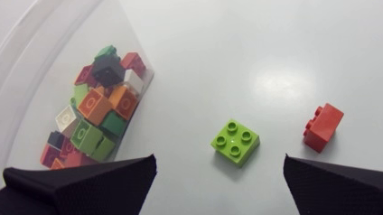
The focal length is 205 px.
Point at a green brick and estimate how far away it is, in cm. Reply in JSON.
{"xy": [236, 142], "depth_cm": 17.6}
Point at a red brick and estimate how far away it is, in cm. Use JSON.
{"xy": [323, 127], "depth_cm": 15.0}
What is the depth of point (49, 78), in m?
0.12
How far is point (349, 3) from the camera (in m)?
0.26
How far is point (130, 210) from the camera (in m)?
0.07
